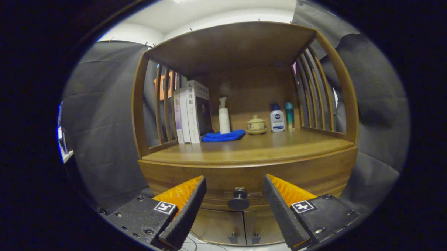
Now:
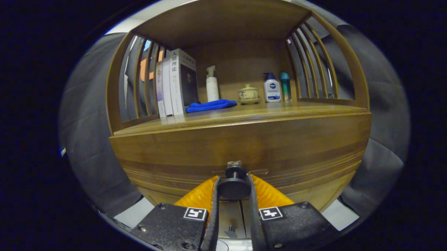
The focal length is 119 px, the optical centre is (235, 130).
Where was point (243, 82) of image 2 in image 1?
[251, 112]
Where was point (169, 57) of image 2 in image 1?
[186, 88]
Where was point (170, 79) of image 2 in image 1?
[187, 111]
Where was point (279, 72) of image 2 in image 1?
[284, 101]
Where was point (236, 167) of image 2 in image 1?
[240, 191]
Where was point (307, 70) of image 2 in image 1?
[309, 100]
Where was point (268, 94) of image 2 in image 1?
[273, 125]
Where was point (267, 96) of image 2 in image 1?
[272, 126]
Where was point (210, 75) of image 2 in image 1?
[222, 105]
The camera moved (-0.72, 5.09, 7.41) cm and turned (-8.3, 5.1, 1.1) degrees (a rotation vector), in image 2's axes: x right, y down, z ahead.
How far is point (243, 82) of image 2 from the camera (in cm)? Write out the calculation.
Match in image 1: (251, 112)
Lens distortion: too large to triangulate
Estimated depth ≈ 44.8 cm
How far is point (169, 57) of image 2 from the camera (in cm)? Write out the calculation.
Match in image 1: (186, 88)
Lens distortion: too large to triangulate
Estimated depth ≈ 27.3 cm
